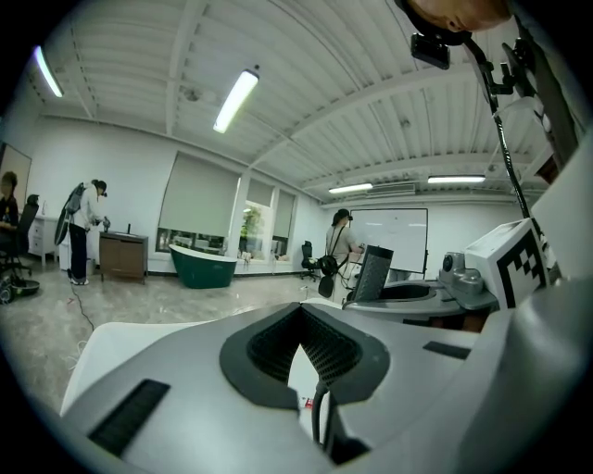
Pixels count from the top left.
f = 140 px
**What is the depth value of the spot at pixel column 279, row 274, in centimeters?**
396.5

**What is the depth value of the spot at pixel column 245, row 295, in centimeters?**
224.8

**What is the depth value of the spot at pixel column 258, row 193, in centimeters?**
352.2

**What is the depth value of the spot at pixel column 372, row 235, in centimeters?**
203.6

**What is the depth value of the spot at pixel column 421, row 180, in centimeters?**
247.3

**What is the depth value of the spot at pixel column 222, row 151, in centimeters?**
250.7

